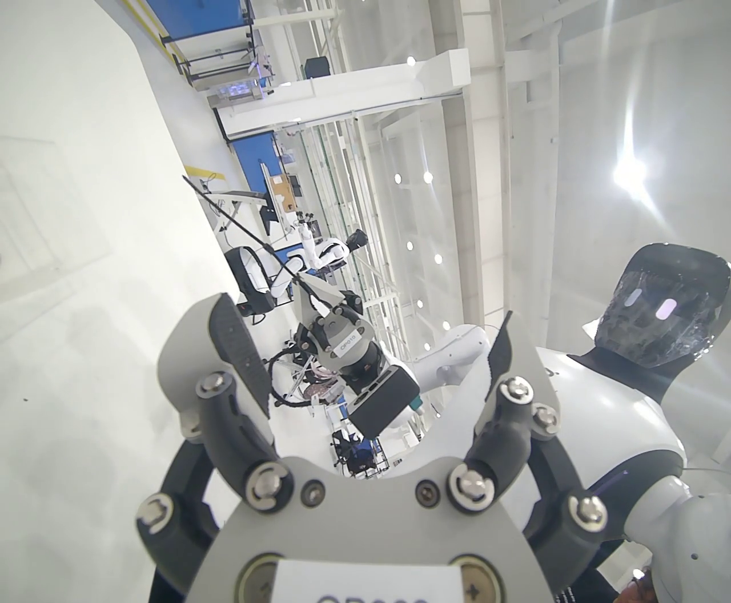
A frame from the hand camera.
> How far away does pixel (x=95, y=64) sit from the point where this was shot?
34 centimetres.
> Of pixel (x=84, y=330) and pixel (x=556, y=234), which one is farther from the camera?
Farther: pixel (x=556, y=234)
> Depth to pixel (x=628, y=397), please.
That's 37 centimetres.
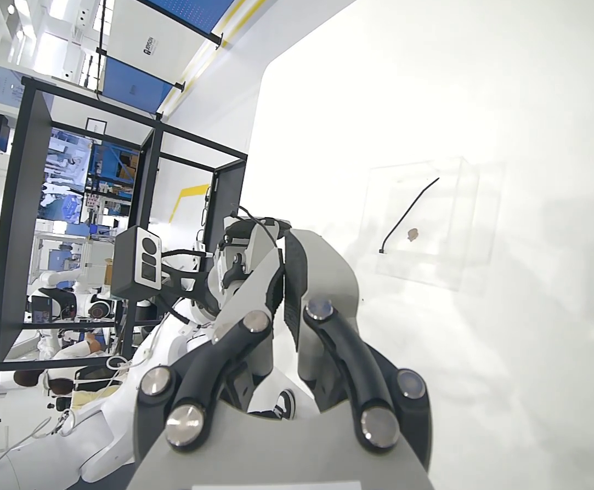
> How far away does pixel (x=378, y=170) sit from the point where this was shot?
33 centimetres.
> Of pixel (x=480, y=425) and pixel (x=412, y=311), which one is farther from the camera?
Farther: pixel (x=412, y=311)
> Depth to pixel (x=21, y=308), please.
That's 77 centimetres.
